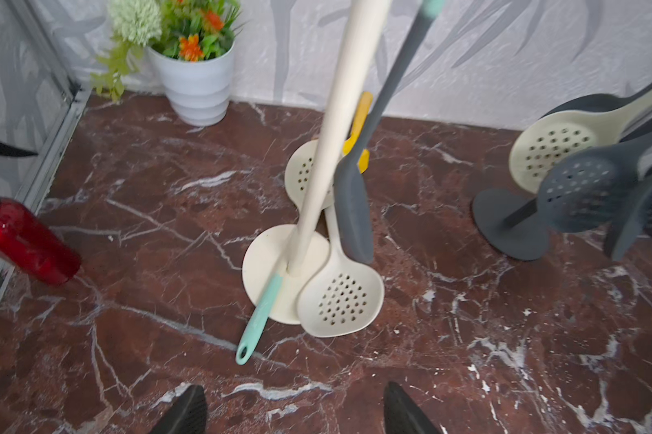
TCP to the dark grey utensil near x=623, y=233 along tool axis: 22.7 centimetres
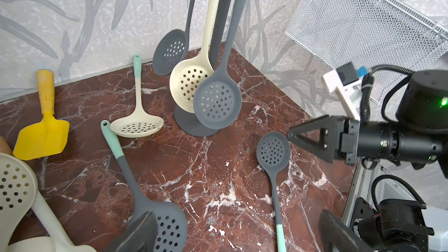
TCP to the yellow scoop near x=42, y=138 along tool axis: 20.9 centimetres
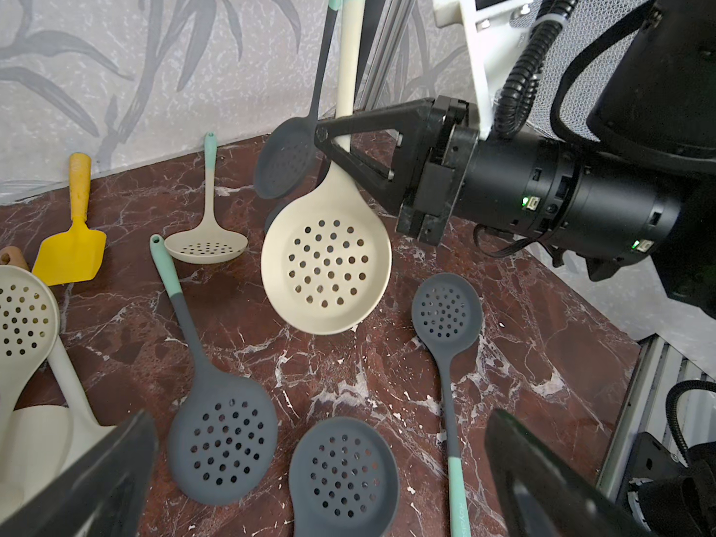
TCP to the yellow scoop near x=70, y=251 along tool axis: 28.8 centimetres
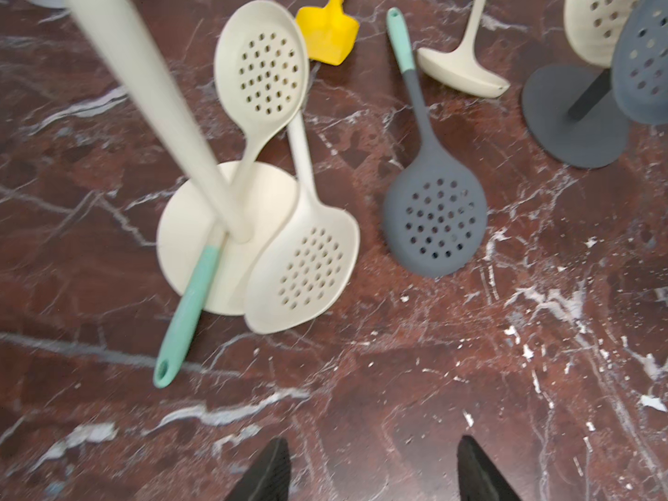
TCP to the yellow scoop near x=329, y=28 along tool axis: 36.3 centimetres
